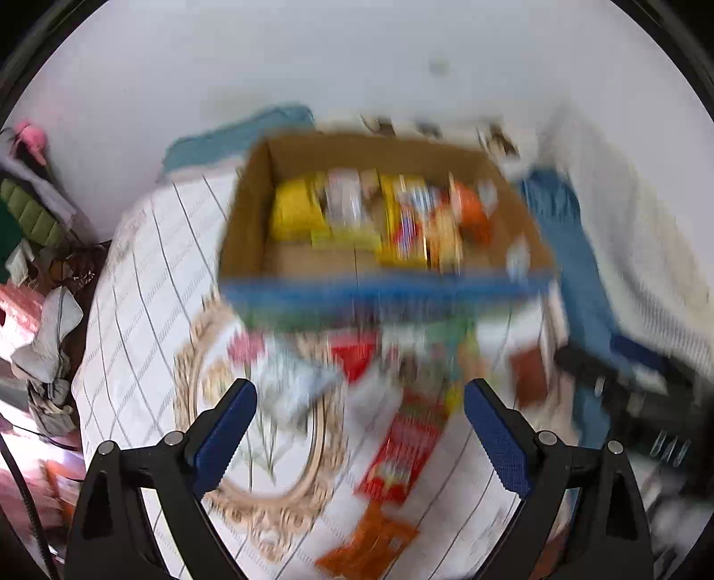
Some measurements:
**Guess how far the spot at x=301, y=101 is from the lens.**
approximately 34.7 in

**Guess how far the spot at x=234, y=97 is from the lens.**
approximately 31.6 in

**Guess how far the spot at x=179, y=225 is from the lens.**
approximately 13.8 in

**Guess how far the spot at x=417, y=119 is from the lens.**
approximately 38.7 in

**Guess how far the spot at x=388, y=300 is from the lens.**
approximately 8.5 in

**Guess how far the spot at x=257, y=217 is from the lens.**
approximately 11.8 in

